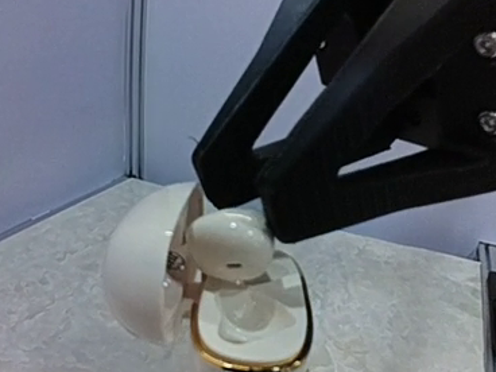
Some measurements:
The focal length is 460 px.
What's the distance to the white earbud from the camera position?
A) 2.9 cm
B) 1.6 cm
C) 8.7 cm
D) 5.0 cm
C) 8.7 cm
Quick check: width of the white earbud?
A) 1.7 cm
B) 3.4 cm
A) 1.7 cm
